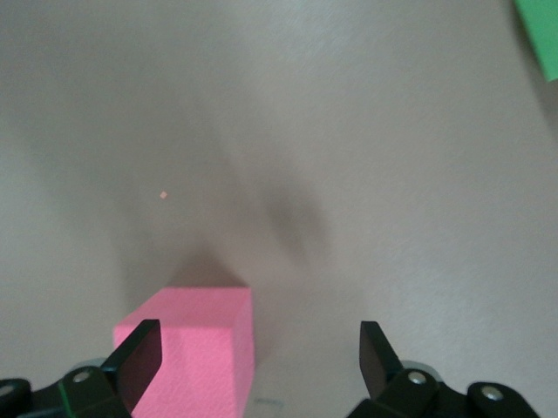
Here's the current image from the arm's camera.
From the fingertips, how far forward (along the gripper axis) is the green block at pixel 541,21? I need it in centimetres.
3.8 cm

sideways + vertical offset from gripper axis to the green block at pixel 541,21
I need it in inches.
6.1 in to the right / 6.5 in up

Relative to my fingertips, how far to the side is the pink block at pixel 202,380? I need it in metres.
0.028 m to the left

